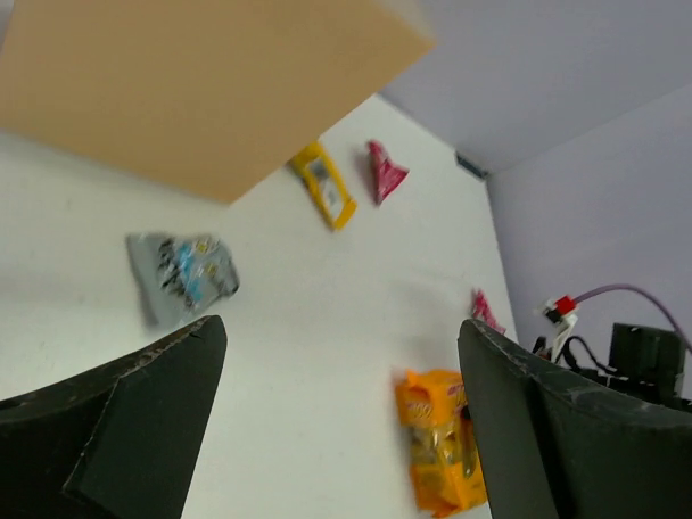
Is the yellow chip bag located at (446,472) leftwards compared to the claw? Answer: no
Please estimate how far the yellow chip bag lies ahead of the gripper tips along its pointing axis. Reply in plain English. Answer: 7.1 centimetres.
